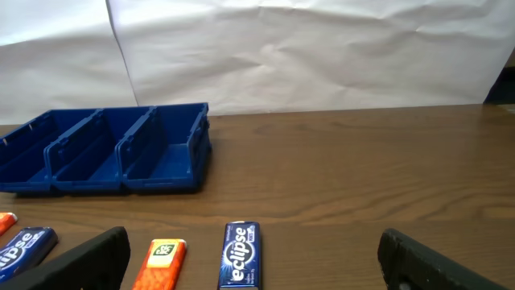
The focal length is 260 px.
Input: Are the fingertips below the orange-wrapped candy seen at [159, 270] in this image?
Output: no
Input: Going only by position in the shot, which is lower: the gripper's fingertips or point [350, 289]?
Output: point [350, 289]
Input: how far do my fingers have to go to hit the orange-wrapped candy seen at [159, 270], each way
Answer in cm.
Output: left 9.7 / down 15.4 / forward 9.5
